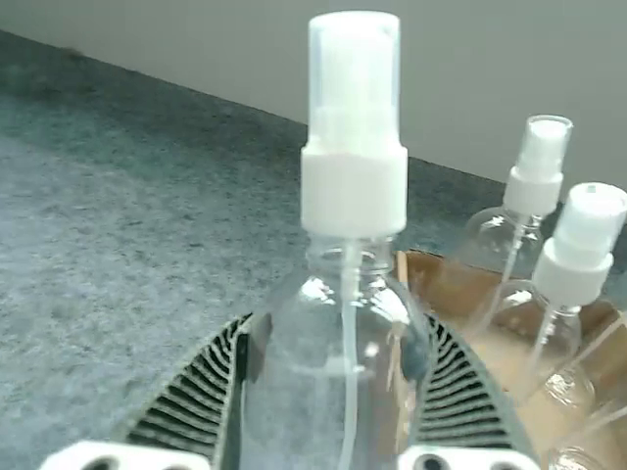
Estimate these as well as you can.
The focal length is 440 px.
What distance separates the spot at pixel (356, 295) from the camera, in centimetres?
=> 9.1 centimetres
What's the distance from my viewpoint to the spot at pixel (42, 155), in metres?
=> 0.313 metres
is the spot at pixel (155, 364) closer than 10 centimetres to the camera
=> no
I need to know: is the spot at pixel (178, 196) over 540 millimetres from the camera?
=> no
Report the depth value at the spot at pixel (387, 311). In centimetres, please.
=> 9.2 centimetres
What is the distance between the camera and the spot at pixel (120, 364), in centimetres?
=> 21.6 centimetres
